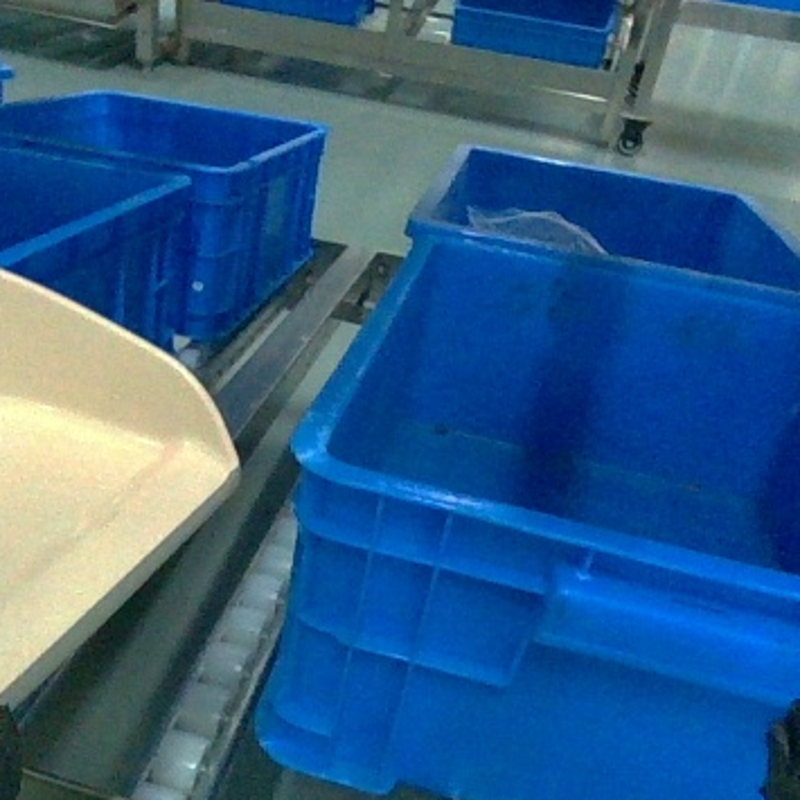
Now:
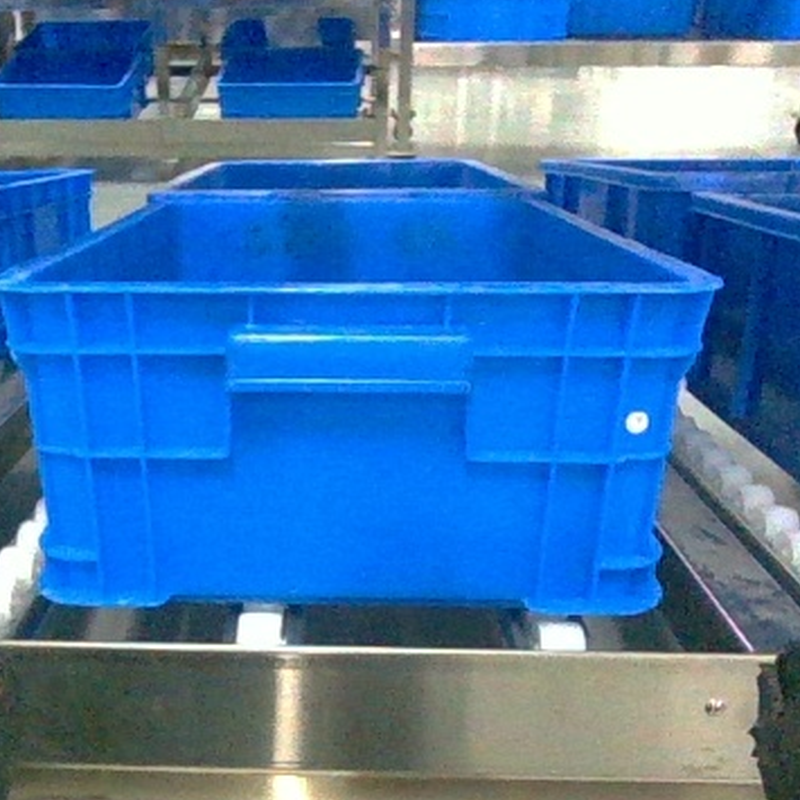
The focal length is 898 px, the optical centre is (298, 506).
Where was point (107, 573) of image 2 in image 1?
[334, 749]
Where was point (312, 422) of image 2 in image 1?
[615, 678]
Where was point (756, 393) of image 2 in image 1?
out of view
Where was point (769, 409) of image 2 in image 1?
out of view
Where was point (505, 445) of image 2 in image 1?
out of view
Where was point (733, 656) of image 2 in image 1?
out of view
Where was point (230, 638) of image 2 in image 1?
out of view
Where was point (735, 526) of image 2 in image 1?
out of view
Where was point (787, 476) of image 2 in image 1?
out of view
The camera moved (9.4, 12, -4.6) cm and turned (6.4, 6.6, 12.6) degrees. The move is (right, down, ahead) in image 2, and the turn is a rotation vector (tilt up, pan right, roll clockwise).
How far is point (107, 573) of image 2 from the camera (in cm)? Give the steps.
In image 1: (334, 749)
Lens distortion: small
With the camera's turn undone = (334, 749) rotated by (-6.4, -6.6, -12.6) degrees = (296, 856)
Parallax in y = 856 − 573 = 283 px
Pixels from centre = 856 − 506 = 350 px
Depth = (focal length × move down − pixels from centre × move ahead) ÷ parallax = (898 × 12 − 350 × (-4.6)) ÷ 283 = (10776 − (-1610)) ÷ 283 = 12386 ÷ 283 = 43.8 cm
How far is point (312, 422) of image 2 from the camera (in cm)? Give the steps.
In image 1: (615, 678)
Lens distortion: small
With the camera's turn undone = (615, 678) rotated by (-6.4, -6.6, -12.6) degrees = (549, 714)
Parallax in y = 714 − 422 = 292 px
Pixels from centre = 714 − 506 = 208 px
Depth = (focal length × move down − pixels from centre × move ahead) ÷ parallax = (898 × 12 − 208 × (-4.6)) ÷ 292 = (10776 − (-956.8)) ÷ 292 = 11732.8 ÷ 292 = 40.2 cm
